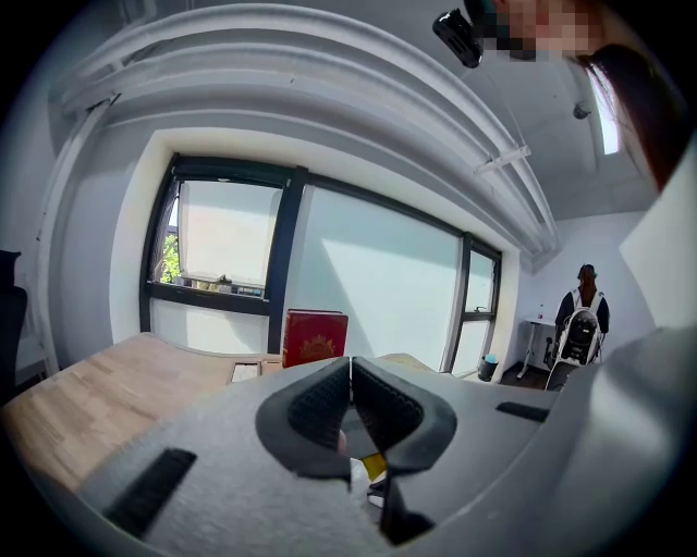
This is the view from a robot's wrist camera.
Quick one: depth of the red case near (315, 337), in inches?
17.0 in.
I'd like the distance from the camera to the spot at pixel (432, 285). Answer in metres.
1.396 m.
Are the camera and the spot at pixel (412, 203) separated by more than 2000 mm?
No.
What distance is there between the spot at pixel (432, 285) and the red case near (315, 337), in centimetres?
129.3 cm.
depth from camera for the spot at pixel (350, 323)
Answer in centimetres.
116.4 cm.
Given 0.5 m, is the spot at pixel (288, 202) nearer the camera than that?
No.
